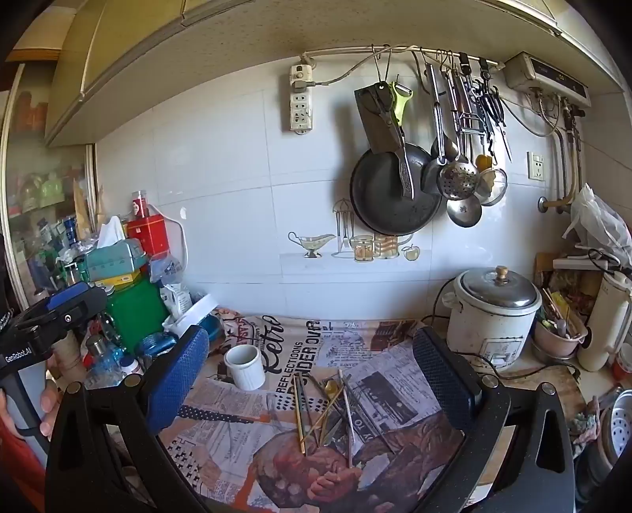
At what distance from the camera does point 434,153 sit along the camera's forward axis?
0.478 metres

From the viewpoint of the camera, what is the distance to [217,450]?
35.9 cm

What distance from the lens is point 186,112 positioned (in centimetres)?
60.8

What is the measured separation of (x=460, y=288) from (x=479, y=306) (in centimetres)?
7.9

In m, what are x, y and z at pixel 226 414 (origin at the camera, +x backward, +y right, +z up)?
(-0.456, -0.189, -0.353)

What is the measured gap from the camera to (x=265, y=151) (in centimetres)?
61.5

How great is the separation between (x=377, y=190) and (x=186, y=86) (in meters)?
0.670

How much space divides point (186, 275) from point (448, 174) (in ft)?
2.853

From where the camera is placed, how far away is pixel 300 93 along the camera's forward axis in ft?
1.683

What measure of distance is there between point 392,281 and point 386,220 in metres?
0.201

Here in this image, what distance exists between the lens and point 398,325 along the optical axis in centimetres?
68.2

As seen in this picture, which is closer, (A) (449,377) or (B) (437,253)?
(A) (449,377)

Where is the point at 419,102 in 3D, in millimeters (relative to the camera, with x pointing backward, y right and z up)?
(-490, 288, 414)

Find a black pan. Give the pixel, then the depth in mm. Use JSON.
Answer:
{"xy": [391, 193], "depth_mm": 524}

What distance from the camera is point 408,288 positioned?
2.192 feet

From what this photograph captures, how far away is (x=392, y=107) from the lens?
1.452 feet

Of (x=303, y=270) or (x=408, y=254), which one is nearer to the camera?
(x=408, y=254)

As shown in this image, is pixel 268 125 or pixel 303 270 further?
pixel 303 270

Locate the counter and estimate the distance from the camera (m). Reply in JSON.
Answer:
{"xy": [253, 446], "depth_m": 0.376}

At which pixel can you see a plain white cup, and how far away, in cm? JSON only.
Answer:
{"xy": [246, 365], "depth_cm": 50.3}
